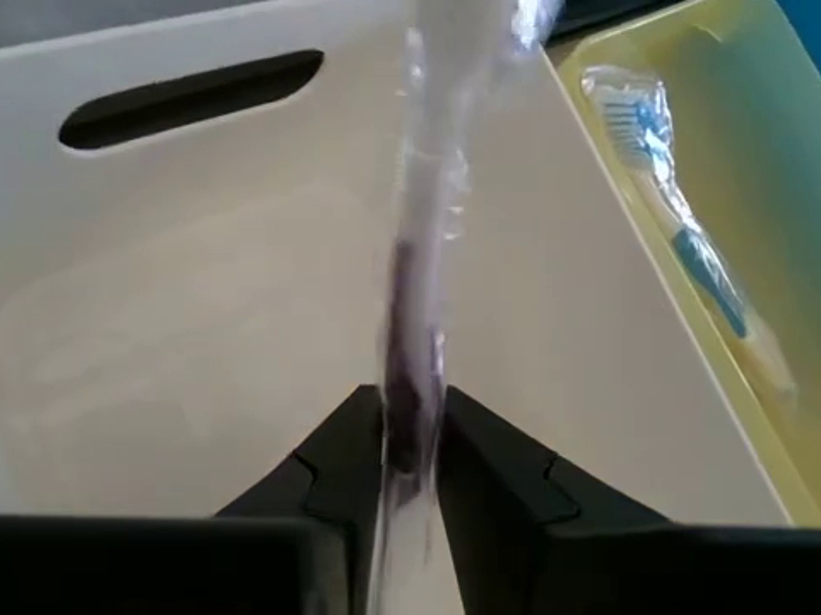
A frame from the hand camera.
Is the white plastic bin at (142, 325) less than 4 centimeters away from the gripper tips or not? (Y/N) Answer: N.
